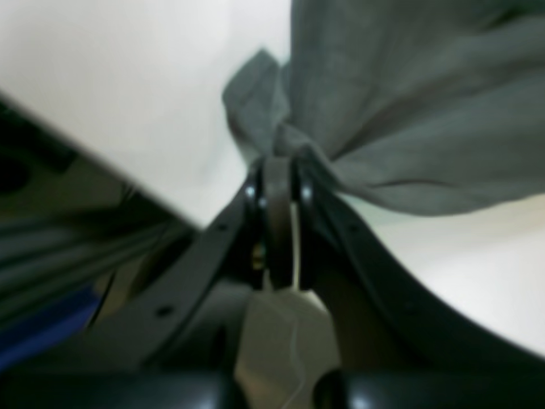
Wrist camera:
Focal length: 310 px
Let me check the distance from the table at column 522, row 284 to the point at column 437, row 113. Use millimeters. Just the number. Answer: 116
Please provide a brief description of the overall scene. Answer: A dark gripper reaches in from the bottom of the view toward a piece of grey cloth on a white surface. The cloth is bunched near the gripper's tips and extends toward the upper right. Beyond the edge of the surface, at the lower left, there is a blurry, dark area with a patch of blue.
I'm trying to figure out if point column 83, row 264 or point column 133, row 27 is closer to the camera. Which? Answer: point column 133, row 27
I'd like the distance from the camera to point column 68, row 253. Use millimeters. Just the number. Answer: 274
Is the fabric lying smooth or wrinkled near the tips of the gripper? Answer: Wrinkled and bunched up.
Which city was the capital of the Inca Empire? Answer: The capital of the Inca Empire was Cusco.
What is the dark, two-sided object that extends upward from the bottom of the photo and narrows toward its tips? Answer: It is the gripper that belongs to the robot or hand-held device carrying the camera.
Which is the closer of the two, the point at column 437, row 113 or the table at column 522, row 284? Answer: point at column 437, row 113
